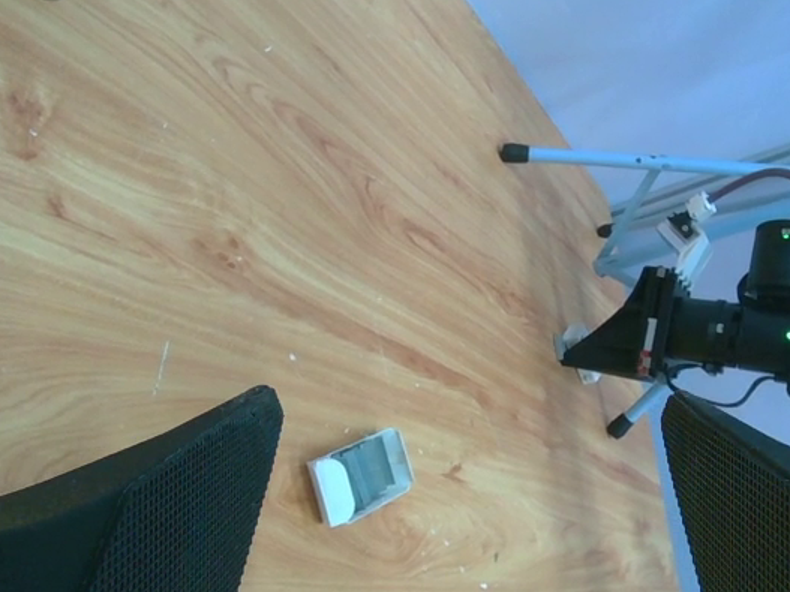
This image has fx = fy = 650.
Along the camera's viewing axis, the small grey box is 30.7 centimeters out.
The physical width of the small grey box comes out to 3.3 centimeters.
